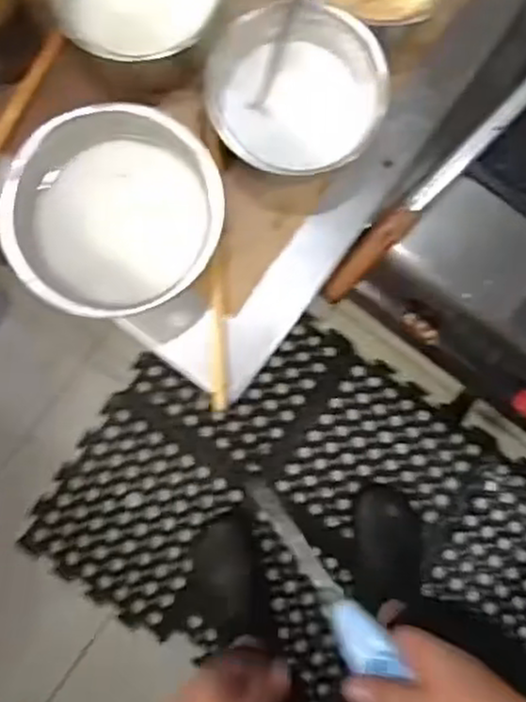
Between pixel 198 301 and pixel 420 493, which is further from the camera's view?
pixel 420 493

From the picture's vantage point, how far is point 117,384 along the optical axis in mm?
1340

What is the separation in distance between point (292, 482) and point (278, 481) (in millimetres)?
23

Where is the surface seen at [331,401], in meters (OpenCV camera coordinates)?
(0.121, 0.085, 1.352)

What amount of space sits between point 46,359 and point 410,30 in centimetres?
94.6

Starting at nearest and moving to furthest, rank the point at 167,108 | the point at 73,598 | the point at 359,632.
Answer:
the point at 167,108, the point at 359,632, the point at 73,598

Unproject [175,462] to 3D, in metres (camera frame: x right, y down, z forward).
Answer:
(-0.157, 0.192, 1.346)

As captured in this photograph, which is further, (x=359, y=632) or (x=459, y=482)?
(x=459, y=482)

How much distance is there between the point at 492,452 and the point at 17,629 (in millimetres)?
870

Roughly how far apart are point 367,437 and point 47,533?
1.920ft

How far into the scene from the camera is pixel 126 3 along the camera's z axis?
1.759 feet

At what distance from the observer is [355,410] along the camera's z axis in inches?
53.29

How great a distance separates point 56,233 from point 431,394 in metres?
0.95

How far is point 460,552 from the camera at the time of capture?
1350 mm

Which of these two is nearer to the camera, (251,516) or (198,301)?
(198,301)

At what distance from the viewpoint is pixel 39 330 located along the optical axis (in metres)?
1.31

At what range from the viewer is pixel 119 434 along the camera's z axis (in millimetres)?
1348

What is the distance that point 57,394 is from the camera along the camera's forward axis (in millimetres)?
1337

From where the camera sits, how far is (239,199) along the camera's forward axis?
0.56 m

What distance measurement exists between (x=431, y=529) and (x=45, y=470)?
68.1cm

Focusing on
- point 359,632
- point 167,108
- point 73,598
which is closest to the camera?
point 167,108

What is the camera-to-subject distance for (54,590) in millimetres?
1331

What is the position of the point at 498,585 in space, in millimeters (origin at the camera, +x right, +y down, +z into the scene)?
(398, 391, 1347)
